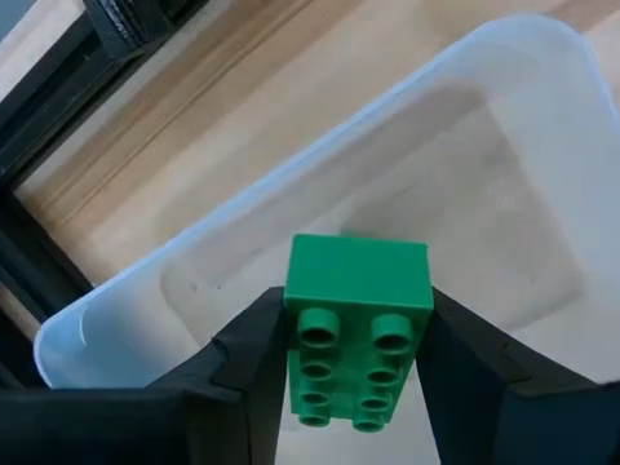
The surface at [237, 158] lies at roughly 17.6 cm from the camera.
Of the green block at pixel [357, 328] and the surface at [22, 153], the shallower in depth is the green block at pixel [357, 328].
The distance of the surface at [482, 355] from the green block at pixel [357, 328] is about 3.1 cm.
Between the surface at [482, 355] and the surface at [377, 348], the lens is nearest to the surface at [482, 355].
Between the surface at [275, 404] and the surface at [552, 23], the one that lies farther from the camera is the surface at [552, 23].
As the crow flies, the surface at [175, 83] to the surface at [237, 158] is 3.9 cm.
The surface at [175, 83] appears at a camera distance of 17.0 cm.
